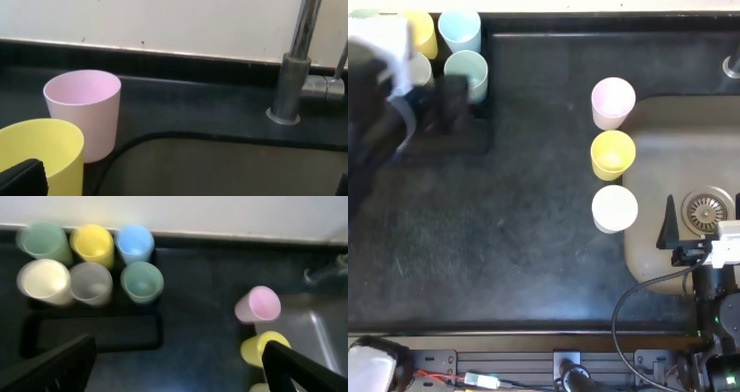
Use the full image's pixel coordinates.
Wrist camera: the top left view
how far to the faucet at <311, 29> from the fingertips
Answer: 33.6 cm
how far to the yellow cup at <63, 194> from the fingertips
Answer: 16.4 cm
